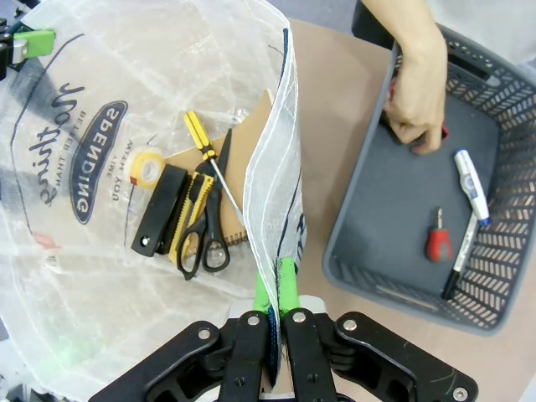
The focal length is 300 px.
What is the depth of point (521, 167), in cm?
30.0
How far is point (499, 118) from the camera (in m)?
0.352
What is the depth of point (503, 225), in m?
0.310
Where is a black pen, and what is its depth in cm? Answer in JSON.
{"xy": [460, 260], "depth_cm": 36.2}
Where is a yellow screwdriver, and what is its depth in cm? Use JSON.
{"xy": [202, 135], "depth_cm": 33.4}
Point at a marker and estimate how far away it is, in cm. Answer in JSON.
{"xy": [471, 185], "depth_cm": 35.1}
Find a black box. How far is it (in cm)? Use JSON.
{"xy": [160, 210], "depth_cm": 33.7}
